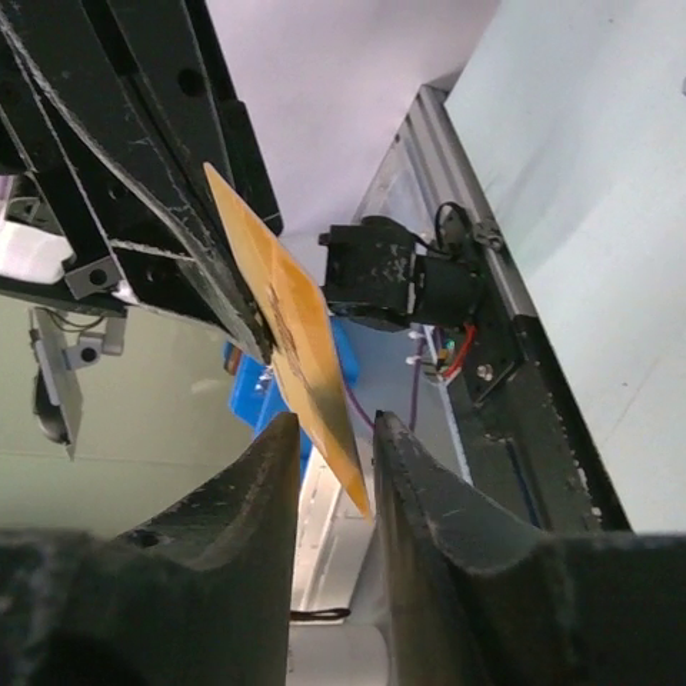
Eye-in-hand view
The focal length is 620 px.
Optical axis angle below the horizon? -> 22 deg
